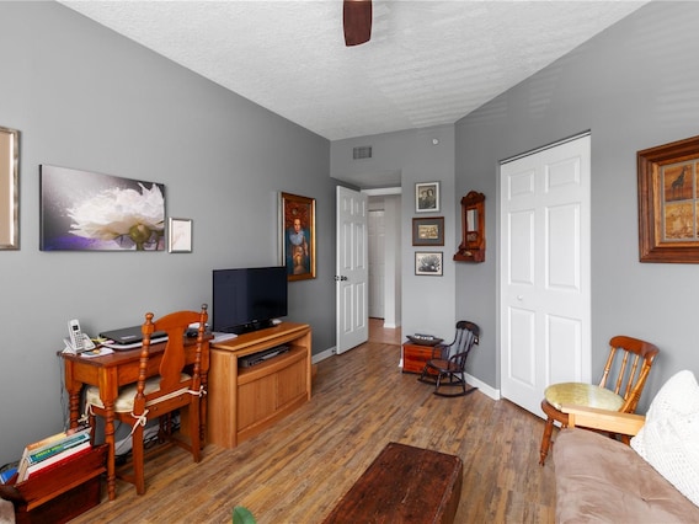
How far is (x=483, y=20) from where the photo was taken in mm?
2201

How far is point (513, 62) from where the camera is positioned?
8.77 feet

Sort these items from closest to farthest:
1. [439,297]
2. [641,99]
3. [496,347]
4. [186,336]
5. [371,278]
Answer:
[641,99] < [186,336] < [496,347] < [439,297] < [371,278]

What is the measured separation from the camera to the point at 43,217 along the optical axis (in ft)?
7.02

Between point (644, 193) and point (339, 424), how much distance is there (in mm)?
2669

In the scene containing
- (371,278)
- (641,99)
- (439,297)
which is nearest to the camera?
(641,99)

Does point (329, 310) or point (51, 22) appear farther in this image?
point (329, 310)

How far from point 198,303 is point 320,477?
5.60 ft

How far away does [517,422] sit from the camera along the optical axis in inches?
113

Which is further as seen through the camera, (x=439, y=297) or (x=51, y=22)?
(x=439, y=297)

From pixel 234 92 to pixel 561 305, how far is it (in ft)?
11.2

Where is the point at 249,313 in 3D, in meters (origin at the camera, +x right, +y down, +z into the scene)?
(-0.87, 0.45, 3.13)

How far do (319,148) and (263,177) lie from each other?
1.17 metres

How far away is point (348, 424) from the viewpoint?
9.51 ft

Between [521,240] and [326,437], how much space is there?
7.59ft

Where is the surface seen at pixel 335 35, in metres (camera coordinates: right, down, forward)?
(-0.09, -1.53, 2.40)

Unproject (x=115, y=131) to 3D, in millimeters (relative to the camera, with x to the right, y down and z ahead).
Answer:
(-1589, -892, 2492)

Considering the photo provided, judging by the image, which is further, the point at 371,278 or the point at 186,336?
the point at 371,278

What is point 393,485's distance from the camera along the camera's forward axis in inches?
61.0

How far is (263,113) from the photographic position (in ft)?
12.2

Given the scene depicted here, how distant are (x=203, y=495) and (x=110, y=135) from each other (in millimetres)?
2356

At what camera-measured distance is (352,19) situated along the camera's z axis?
1.69 metres

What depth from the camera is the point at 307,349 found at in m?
3.34
